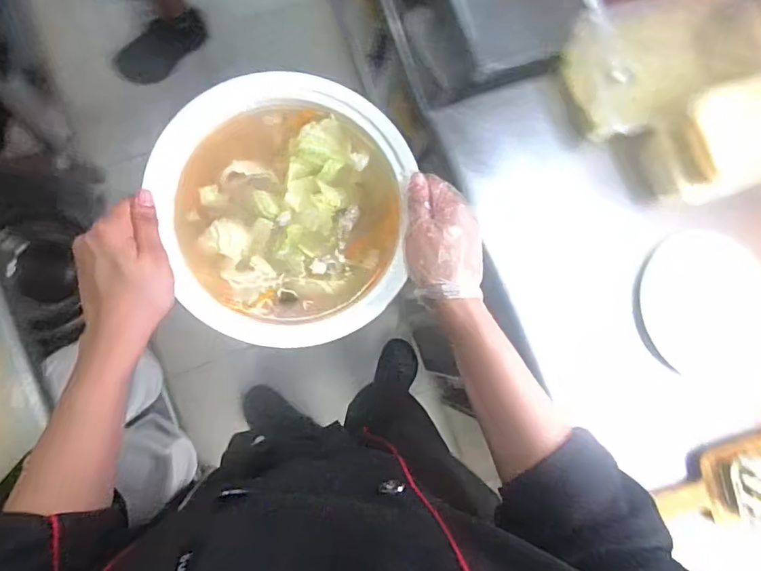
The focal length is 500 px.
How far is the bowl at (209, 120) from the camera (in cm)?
43.7
